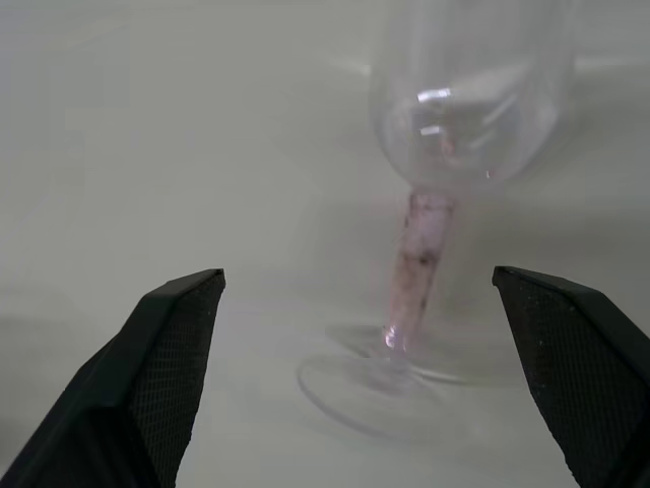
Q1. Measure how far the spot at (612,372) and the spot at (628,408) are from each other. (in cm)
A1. Straight line: 0.5 cm.

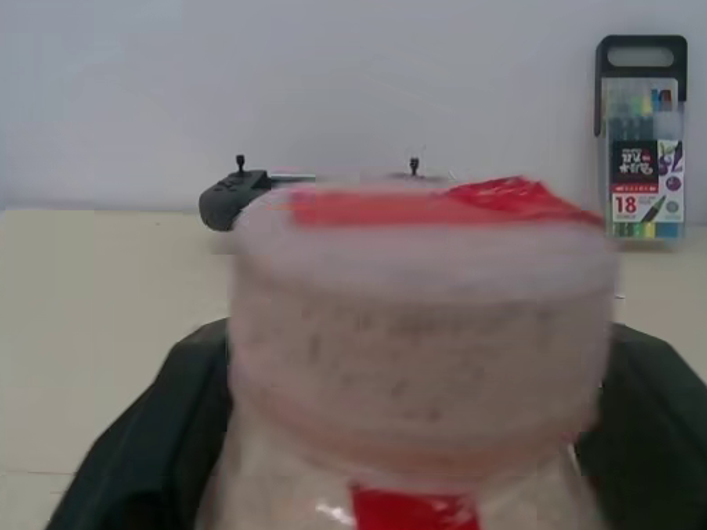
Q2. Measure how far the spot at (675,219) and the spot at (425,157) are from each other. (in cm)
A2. Straight line: 23.6 cm.

